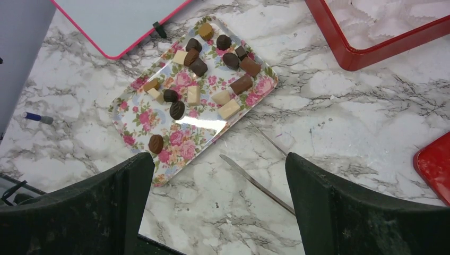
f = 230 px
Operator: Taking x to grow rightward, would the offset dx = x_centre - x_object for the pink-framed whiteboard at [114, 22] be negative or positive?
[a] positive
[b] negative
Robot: a
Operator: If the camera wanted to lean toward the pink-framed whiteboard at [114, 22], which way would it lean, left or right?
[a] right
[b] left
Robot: b
